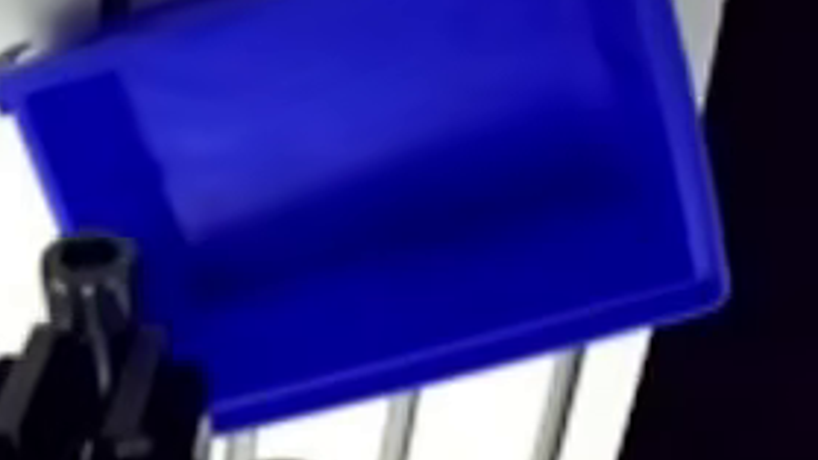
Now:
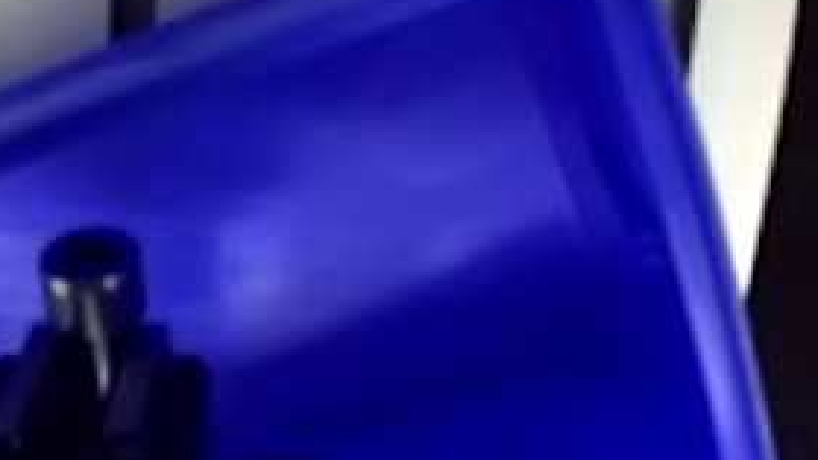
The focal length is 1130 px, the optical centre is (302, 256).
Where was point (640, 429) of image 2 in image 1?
[629, 228]
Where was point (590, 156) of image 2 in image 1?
[595, 56]
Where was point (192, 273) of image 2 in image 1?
[322, 124]
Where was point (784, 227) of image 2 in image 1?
hidden
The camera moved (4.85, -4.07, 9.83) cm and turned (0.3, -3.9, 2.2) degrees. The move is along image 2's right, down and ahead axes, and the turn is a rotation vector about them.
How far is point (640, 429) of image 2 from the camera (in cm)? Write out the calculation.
Same point in image 1: (629, 228)
Lens distortion: too large to triangulate
Depth by eye: about 19.3 cm
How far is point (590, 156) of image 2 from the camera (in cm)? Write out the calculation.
Same point in image 1: (595, 56)
Lens distortion: too large to triangulate
Depth by eye: about 20.8 cm
